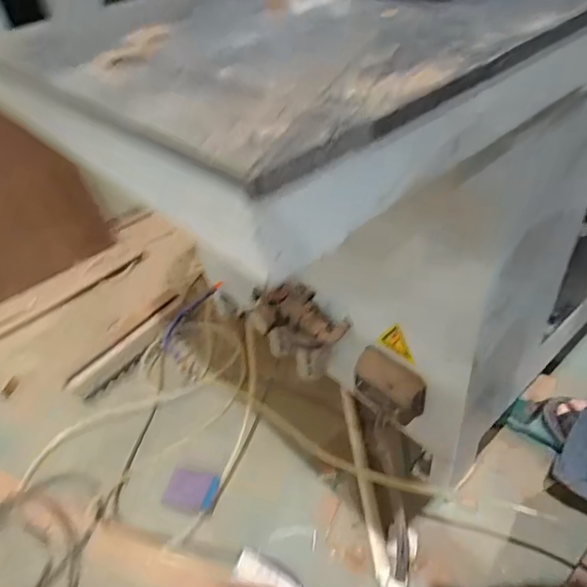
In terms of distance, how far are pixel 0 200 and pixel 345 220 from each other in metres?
1.34

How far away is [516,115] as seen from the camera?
29.9 cm

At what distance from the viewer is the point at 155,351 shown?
111.2 cm

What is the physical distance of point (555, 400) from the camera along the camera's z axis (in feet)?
2.79

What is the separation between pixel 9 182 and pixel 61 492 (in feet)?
2.69

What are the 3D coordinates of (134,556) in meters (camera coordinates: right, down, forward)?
(-0.253, 0.420, 0.744)

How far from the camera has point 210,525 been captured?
2.699ft

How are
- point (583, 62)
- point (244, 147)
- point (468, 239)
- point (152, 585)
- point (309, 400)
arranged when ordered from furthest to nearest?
point (309, 400) → point (152, 585) → point (468, 239) → point (583, 62) → point (244, 147)

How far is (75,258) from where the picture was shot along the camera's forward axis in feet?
4.70

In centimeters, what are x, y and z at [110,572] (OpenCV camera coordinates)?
(-28.9, 44.2, 73.9)

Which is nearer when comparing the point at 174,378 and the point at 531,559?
the point at 531,559

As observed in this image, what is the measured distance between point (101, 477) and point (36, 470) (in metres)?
0.14

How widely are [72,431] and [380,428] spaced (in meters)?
0.65

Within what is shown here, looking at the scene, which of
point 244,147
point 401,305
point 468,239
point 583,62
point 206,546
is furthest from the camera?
point 206,546

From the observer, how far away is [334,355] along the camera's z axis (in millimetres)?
824

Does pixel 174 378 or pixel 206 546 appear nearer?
pixel 206 546

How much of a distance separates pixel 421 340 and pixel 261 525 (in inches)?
18.07

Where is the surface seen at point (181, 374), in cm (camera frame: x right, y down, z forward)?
(-26.1, 18.8, 108.4)

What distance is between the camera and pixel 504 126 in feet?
0.96

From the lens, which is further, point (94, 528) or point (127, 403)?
point (127, 403)

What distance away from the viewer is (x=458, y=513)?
800 millimetres

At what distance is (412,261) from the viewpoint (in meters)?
0.55

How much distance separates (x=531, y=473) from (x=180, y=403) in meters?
0.72
